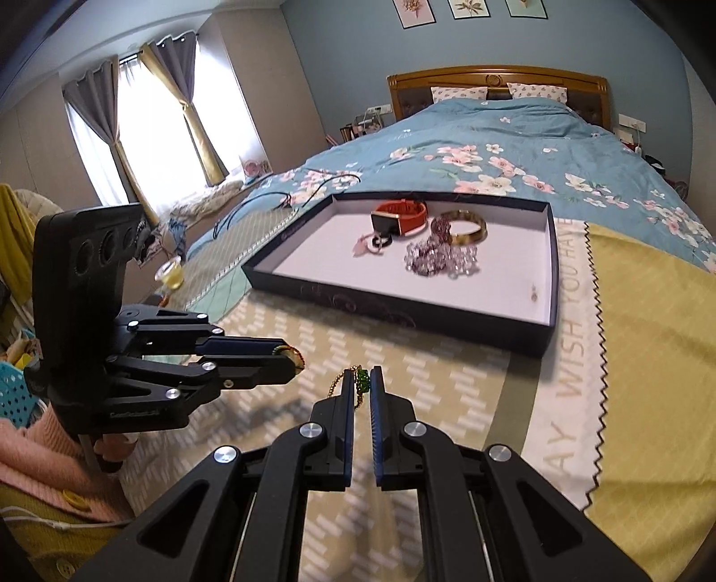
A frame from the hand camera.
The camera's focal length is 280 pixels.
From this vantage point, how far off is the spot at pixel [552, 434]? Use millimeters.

In camera coordinates, the spot at pixel [552, 434] has a depth of 115 millimeters.

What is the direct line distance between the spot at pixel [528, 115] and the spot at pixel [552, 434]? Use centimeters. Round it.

In the real scene, the spot at pixel [528, 115] and the spot at pixel [552, 434] are separated by 184 centimeters, point to point.

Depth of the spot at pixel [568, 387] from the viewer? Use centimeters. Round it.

The spot at pixel [568, 387] sits 13 centimeters from the camera.

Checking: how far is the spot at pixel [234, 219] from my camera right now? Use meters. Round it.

The camera sees the spot at pixel [234, 219] at a depth of 0.92 meters.

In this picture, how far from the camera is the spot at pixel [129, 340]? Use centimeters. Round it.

Measured from the camera, the spot at pixel [129, 340] is 13 centimeters away.

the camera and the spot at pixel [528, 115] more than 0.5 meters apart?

Yes

